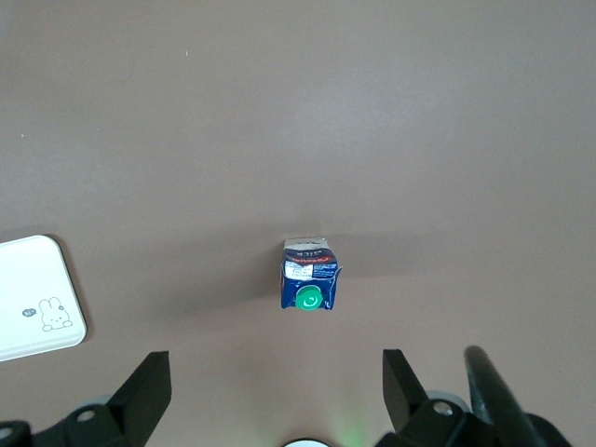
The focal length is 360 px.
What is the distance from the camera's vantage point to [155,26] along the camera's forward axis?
59.5 cm

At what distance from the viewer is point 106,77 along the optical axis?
61.0 cm

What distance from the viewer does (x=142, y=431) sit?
0.430 feet

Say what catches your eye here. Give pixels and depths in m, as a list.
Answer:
- milk (309, 280): 0.453 m

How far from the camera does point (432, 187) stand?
63.0 cm

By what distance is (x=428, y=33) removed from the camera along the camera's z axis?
587 millimetres

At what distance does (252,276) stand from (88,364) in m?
0.377

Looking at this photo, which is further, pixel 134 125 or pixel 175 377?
pixel 175 377

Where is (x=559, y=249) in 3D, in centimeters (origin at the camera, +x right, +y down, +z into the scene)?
(46.7, 4.3, 64.3)

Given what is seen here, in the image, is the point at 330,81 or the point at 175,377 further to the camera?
the point at 175,377

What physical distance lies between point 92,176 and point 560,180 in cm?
82.4

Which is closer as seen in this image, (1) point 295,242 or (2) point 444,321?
(1) point 295,242

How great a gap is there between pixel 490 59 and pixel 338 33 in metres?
0.255

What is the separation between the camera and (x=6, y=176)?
0.642 meters

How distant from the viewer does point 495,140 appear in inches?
24.16

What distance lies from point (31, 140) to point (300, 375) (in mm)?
652

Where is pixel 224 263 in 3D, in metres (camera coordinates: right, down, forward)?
(-0.138, 0.070, 0.661)

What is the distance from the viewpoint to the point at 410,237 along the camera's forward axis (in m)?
0.646
